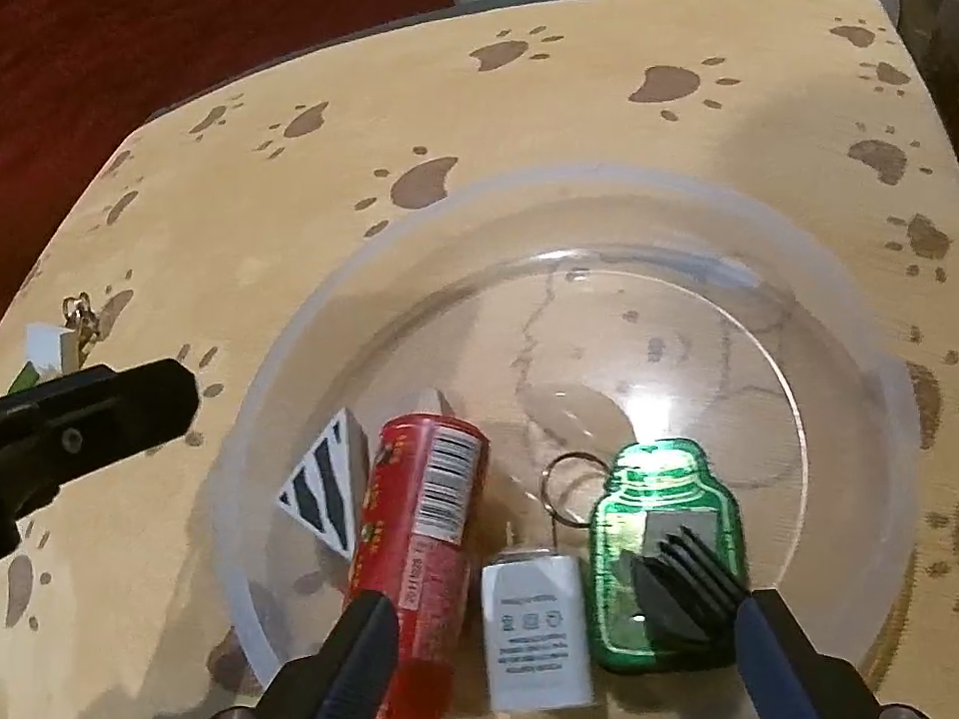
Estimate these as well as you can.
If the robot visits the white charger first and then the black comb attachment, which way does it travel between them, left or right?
right
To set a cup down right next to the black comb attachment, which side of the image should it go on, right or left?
right
